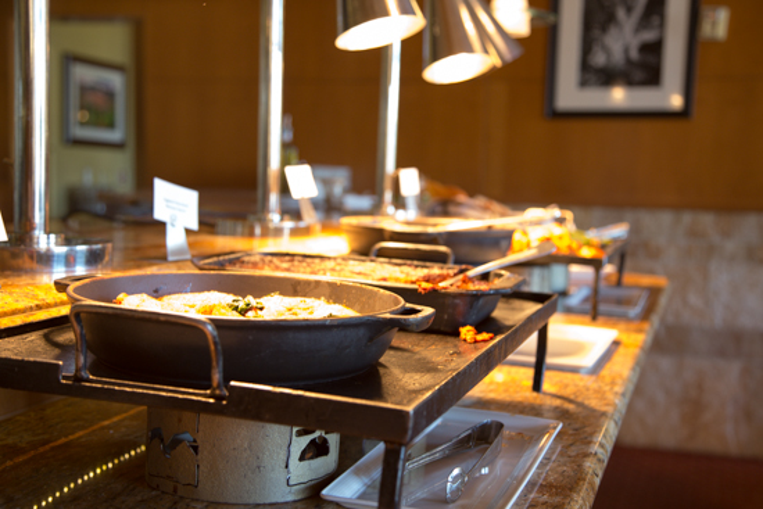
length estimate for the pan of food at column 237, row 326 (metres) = 0.3
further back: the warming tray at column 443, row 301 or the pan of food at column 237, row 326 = warming tray
